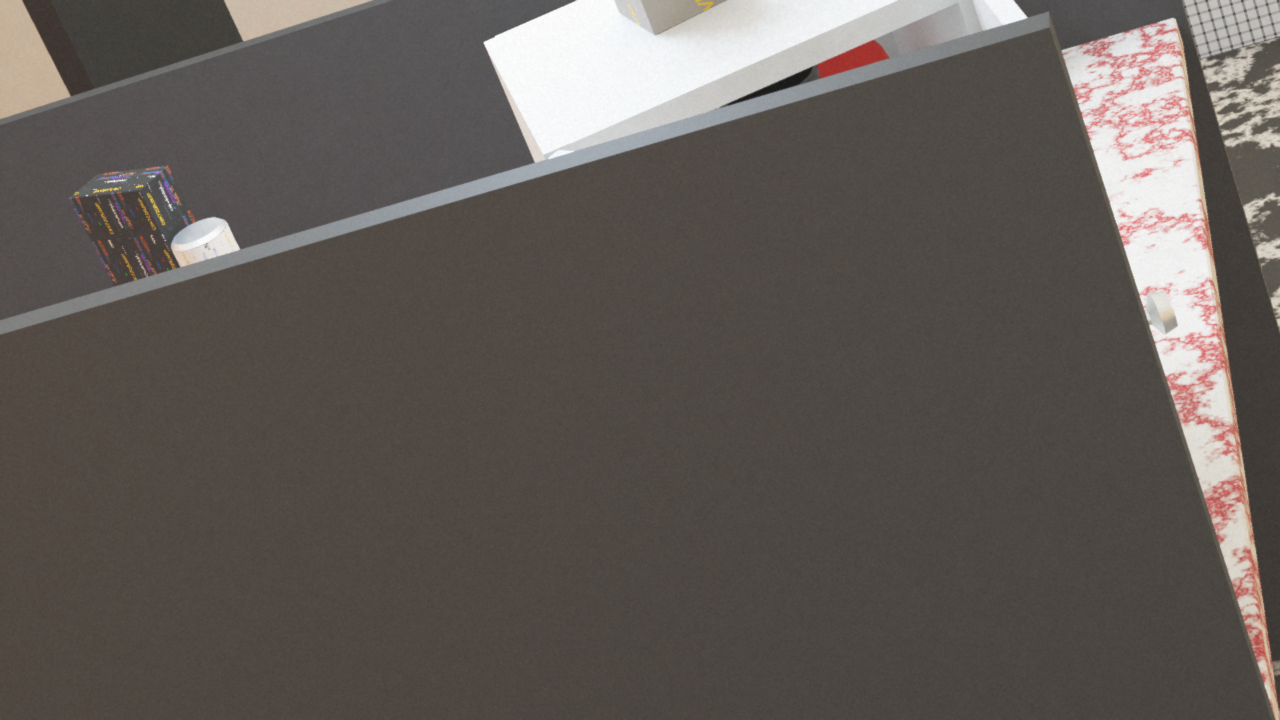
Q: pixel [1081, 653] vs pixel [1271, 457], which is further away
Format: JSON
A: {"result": "pixel [1271, 457]"}
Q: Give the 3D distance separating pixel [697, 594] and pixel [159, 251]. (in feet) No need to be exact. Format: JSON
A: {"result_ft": 3}
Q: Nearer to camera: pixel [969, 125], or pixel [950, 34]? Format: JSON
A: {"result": "pixel [969, 125]"}
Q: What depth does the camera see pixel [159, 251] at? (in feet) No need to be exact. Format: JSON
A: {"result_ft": 8}
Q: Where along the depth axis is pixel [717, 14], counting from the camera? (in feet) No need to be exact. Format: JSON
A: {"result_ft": 6}
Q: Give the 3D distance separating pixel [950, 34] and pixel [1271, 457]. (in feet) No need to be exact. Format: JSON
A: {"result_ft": 4}
